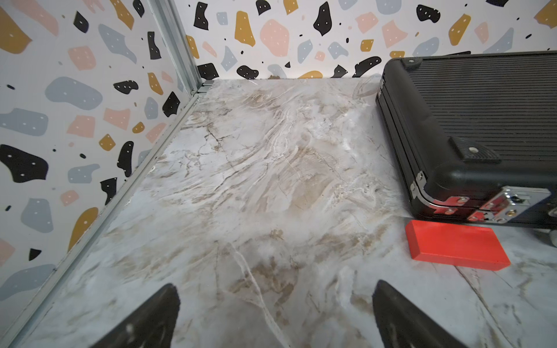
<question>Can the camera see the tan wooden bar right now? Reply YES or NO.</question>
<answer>NO</answer>
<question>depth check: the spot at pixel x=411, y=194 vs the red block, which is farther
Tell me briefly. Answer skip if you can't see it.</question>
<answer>the spot at pixel x=411, y=194</answer>
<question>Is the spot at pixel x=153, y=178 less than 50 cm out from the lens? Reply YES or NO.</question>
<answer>YES</answer>
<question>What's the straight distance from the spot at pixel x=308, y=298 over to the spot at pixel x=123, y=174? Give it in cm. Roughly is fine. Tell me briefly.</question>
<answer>Close to 33 cm.</answer>
